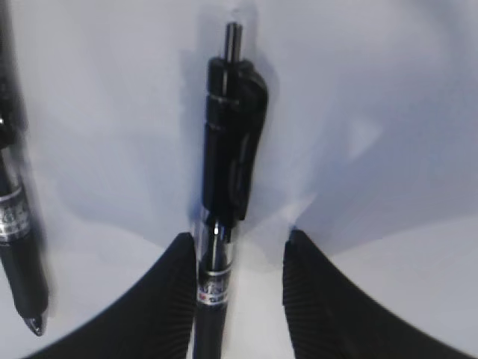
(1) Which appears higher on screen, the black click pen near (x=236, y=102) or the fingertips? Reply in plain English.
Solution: In the picture, the black click pen near (x=236, y=102) appears higher than the fingertips.
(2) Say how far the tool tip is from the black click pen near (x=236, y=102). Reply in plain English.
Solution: The gap between the jaw tips and the black click pen near (x=236, y=102) is about 51 mm.
